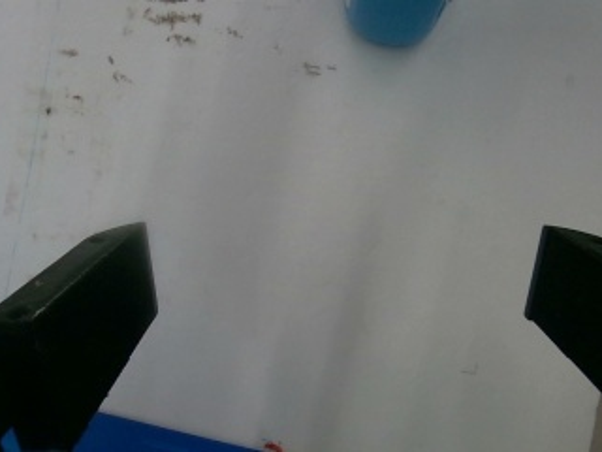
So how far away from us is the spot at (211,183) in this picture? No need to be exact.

20 cm

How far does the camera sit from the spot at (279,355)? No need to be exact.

20 cm

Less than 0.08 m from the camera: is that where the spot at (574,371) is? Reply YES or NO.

NO

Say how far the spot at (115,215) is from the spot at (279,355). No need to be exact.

11 cm

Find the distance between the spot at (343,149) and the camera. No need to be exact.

20 cm

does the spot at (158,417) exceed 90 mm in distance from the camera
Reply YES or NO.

YES

